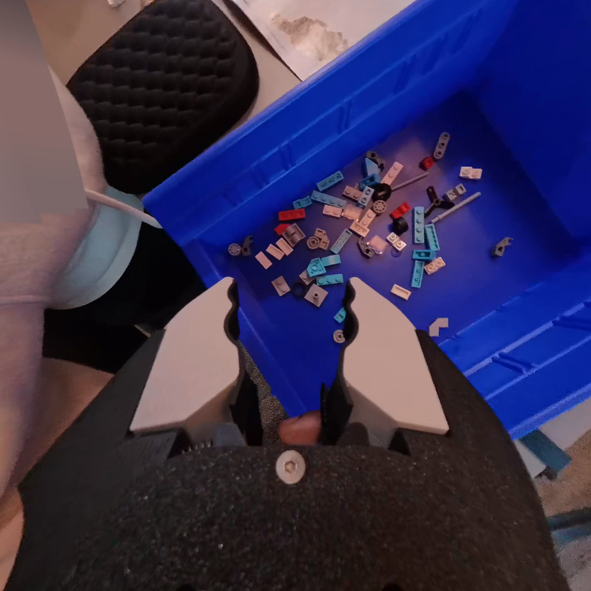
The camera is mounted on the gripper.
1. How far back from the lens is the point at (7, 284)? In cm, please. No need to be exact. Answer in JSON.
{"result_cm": 13}
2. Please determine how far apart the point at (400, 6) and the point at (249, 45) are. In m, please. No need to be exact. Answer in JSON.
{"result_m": 0.14}
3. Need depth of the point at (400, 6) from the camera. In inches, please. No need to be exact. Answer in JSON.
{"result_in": 9}
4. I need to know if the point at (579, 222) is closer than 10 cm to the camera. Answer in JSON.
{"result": false}
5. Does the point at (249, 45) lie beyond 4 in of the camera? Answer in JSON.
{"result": true}
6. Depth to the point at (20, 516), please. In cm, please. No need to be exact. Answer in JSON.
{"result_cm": 14}
